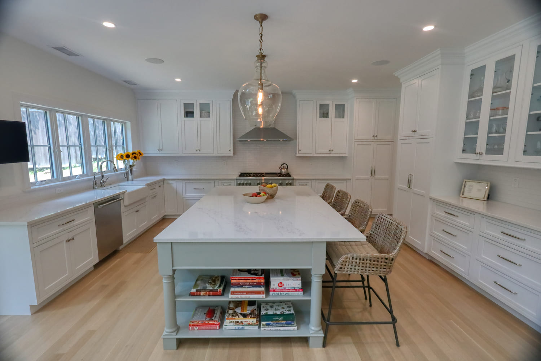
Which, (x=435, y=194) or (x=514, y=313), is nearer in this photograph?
(x=514, y=313)

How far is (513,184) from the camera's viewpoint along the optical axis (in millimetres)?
2643

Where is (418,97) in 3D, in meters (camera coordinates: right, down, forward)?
(2.01, -1.13, 3.29)

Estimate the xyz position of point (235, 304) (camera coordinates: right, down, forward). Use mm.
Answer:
(-277, 987, 1925)

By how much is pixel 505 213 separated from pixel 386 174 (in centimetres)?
271

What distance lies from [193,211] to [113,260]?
5.90 feet

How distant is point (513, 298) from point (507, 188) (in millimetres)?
1228

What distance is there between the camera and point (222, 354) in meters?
1.76

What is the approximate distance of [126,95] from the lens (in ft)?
14.8

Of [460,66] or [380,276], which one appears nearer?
[380,276]

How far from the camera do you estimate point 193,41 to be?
2.57 metres

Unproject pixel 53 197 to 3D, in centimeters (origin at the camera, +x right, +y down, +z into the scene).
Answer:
(-262, 20, 291)

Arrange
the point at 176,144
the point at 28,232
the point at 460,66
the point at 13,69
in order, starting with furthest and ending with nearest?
1. the point at 176,144
2. the point at 460,66
3. the point at 13,69
4. the point at 28,232

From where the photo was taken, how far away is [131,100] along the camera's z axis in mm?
4680

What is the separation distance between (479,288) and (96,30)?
4.57 m

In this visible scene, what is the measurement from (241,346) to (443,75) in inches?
141

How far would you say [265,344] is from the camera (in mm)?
1852

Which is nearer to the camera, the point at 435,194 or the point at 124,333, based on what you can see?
the point at 124,333

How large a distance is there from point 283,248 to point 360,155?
149 inches

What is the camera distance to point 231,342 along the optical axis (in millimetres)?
1881

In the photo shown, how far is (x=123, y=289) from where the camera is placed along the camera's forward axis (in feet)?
8.36

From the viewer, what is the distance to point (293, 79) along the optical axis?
405 centimetres

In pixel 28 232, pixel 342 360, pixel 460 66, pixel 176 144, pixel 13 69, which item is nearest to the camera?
pixel 342 360
